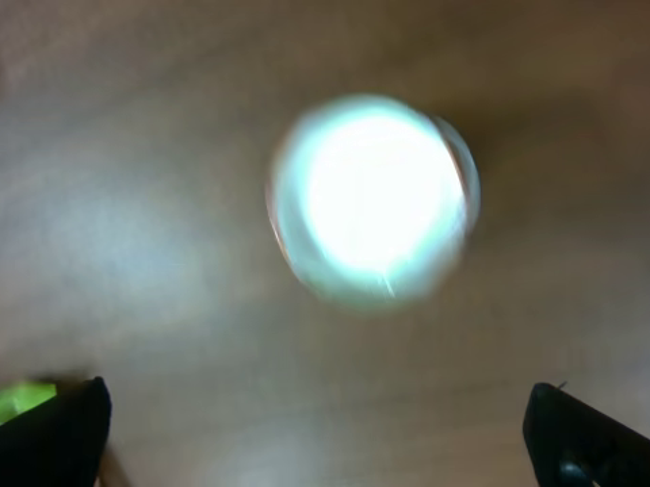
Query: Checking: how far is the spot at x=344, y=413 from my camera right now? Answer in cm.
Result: The camera is 28.0 cm from the spot at x=344, y=413.
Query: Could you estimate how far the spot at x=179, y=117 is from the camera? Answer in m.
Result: Somewhere near 0.283 m.
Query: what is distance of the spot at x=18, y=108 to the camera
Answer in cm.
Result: Roughly 31.2 cm.
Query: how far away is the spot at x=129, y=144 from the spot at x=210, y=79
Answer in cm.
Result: Roughly 7.3 cm.
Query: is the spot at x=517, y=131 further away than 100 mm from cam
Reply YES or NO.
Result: YES.
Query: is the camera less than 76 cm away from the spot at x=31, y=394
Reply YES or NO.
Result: YES.
